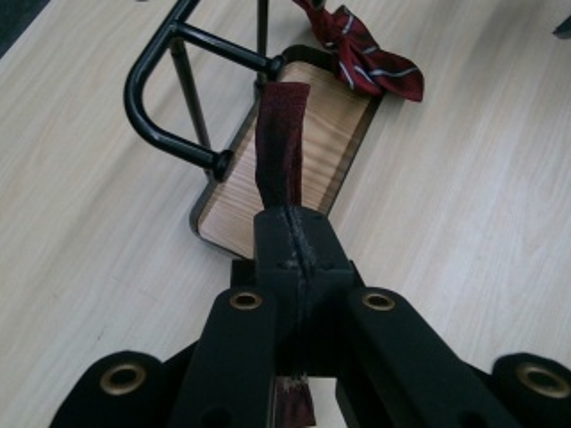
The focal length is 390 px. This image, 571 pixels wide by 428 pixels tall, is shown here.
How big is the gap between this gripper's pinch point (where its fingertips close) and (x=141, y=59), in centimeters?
10.0

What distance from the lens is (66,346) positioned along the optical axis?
0.30 meters

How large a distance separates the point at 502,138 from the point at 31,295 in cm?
43.3

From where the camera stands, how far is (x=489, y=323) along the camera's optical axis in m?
0.31

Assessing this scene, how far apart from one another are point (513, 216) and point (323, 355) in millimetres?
313

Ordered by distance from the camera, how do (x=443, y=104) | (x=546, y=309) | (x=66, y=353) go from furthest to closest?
(x=443, y=104) > (x=546, y=309) > (x=66, y=353)

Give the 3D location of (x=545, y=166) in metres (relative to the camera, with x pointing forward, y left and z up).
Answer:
(0.355, -0.225, 0.041)

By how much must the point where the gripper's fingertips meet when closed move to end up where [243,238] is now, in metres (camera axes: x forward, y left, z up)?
(0.204, 0.035, -0.012)

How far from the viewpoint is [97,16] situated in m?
0.40

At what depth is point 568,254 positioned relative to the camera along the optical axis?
331 mm

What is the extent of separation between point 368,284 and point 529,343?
12.6 centimetres

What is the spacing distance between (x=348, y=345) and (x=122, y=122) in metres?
0.35

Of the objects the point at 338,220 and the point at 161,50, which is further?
the point at 338,220

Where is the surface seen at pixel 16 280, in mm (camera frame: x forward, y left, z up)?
(310, 229, -57)

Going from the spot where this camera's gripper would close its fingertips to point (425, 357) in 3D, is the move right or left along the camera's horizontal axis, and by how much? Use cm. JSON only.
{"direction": "right", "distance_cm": 2.1}

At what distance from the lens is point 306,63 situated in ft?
1.22

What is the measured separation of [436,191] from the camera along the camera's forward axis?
345mm

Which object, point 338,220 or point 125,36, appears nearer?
point 338,220

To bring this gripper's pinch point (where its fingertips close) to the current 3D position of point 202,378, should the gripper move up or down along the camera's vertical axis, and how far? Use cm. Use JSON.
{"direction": "down", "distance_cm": 1.6}

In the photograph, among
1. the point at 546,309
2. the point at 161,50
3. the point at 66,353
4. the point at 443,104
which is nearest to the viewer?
the point at 161,50

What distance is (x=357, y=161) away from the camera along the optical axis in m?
0.35

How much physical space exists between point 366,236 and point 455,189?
90 millimetres

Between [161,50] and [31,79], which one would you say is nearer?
[161,50]

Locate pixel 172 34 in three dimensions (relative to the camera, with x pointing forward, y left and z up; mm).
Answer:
(159, 48, 76)

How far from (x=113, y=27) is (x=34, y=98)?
0.11 meters

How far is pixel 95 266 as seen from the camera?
31.6cm

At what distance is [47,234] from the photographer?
32.3cm
